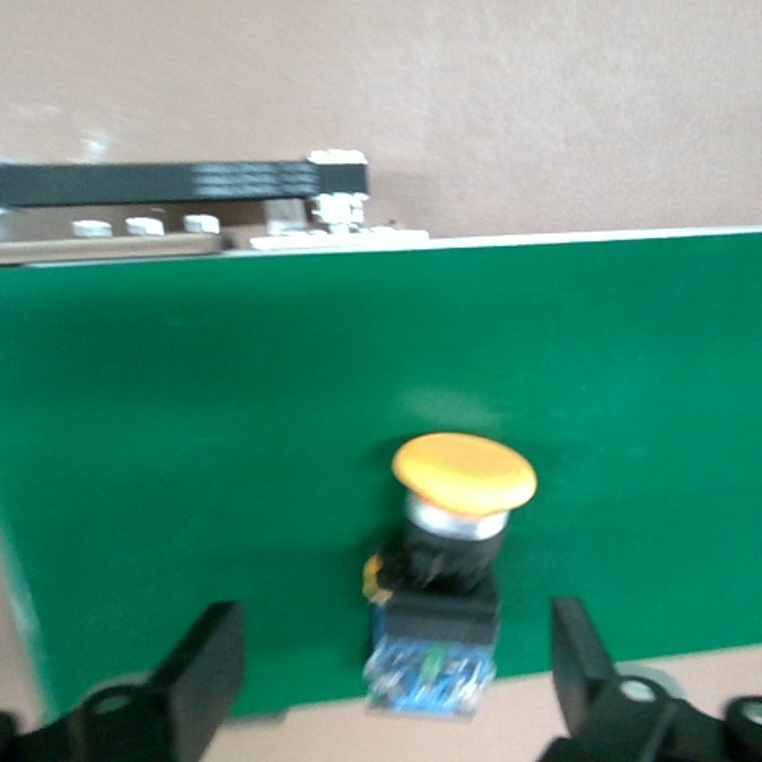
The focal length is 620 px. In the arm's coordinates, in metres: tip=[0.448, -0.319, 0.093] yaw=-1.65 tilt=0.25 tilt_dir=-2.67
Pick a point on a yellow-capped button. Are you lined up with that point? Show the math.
Yellow-capped button: pixel (456, 556)
Spot straight below the gripper: (394, 586)
Offset right in the picture ≈ 0.018 m
Offset up in the picture ≈ 0.008 m
Picture right, in the arm's axes = (cos(yaw), sin(yaw)) = (cos(-1.65), sin(-1.65)) = (-0.079, -0.997)
Picture up, in the arm's axes = (-sin(yaw), cos(yaw)) = (0.997, -0.079)
Move = offset right * picture right + offset up * picture up = 0.018 * (-0.079, -0.997) + 0.008 * (0.997, -0.079) = (0.007, -0.019) m
New position = tip + move = (0.448, -0.319) + (0.007, -0.019) = (0.455, -0.338) m
Distance to move = sqrt(0.007^2 + (-0.019)^2) = 0.02025 m
Lined up (within 0.02 m)? 0.02025 >= 0.02, so no
